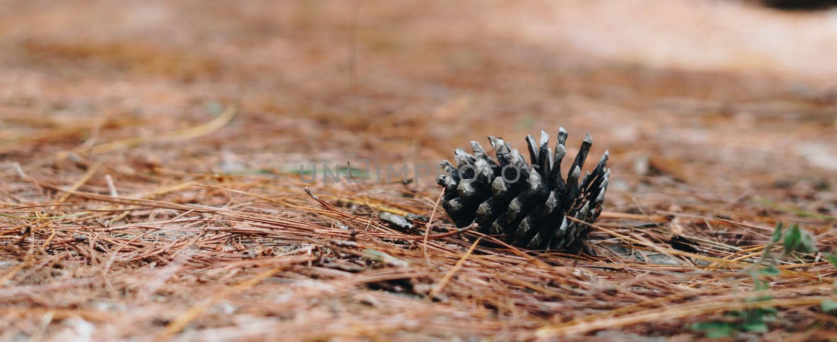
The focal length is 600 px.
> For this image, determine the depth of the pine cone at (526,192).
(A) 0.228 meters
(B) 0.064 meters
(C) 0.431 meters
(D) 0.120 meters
(A)
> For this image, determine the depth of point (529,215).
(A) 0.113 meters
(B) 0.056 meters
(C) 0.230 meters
(C)
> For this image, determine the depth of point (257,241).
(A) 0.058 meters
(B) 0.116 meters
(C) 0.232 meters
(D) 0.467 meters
(C)
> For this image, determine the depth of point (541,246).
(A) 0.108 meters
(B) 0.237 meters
(B)
